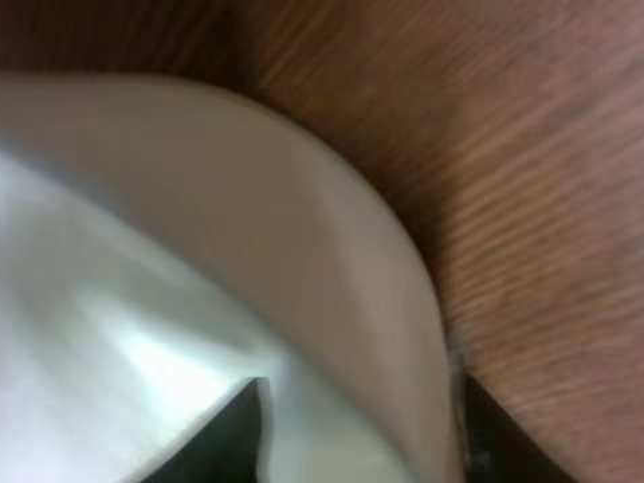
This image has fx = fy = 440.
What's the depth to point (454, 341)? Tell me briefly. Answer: Depth: 3.5 inches.
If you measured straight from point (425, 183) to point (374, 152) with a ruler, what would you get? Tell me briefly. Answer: 0.4 inches or so.
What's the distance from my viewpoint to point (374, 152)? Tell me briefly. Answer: Point (374, 152) sits about 2.9 inches away.
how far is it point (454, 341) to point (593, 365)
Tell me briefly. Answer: My estimate is 1.0 inches.
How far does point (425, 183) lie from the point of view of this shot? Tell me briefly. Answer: The camera is 2.9 inches from point (425, 183).
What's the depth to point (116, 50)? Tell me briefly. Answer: I'd estimate 3.2 inches.
